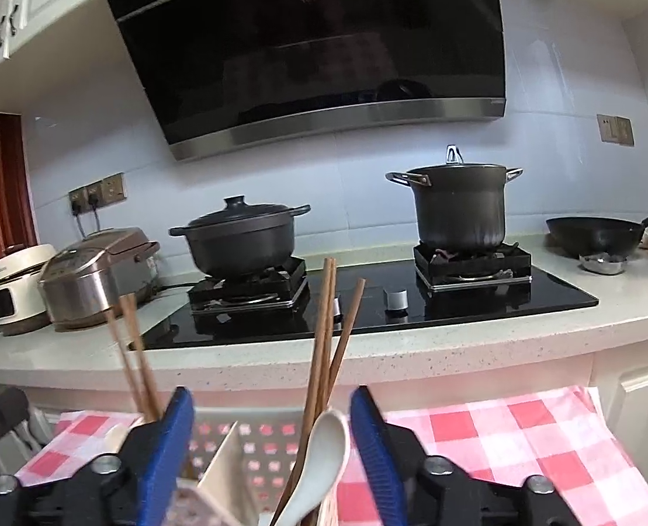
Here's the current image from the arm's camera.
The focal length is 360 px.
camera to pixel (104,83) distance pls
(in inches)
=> Around 37.8 in.
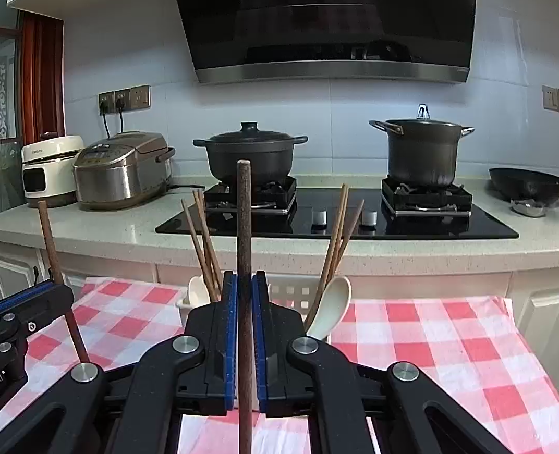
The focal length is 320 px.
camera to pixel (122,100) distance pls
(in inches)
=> Around 43.6 in.
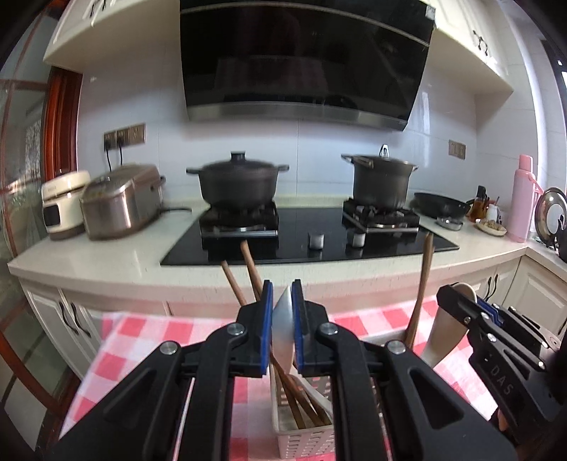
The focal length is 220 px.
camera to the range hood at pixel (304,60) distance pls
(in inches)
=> Around 22.4 in.
